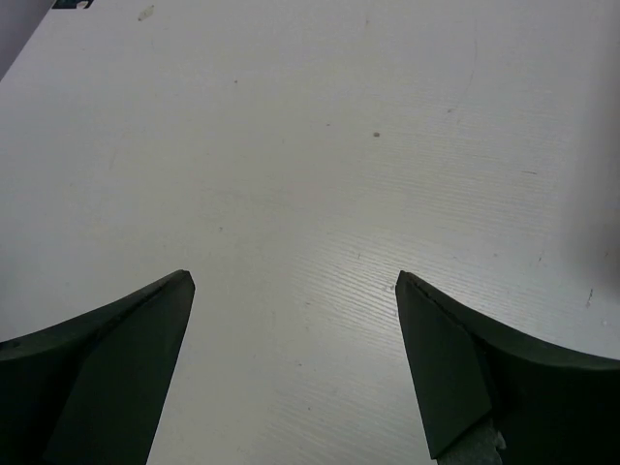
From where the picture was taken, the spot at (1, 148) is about 0.592 metres away.
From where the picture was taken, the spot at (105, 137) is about 0.518 metres away.
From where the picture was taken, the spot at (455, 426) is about 0.092 metres away.
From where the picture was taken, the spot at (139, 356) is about 0.104 metres away.
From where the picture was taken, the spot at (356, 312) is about 0.323 metres away.
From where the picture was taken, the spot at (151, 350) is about 0.112 metres away.
